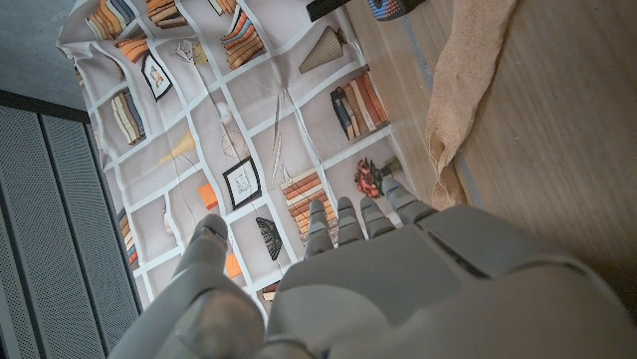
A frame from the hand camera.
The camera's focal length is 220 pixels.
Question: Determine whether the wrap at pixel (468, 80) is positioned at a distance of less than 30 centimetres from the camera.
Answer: yes

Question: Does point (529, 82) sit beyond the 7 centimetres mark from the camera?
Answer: yes

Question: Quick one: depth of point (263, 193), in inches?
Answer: Around 23 inches.

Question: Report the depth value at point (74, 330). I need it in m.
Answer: 1.05 metres.

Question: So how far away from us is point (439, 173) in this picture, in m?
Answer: About 0.27 metres from the camera.

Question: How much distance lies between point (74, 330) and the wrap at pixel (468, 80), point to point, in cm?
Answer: 169 centimetres

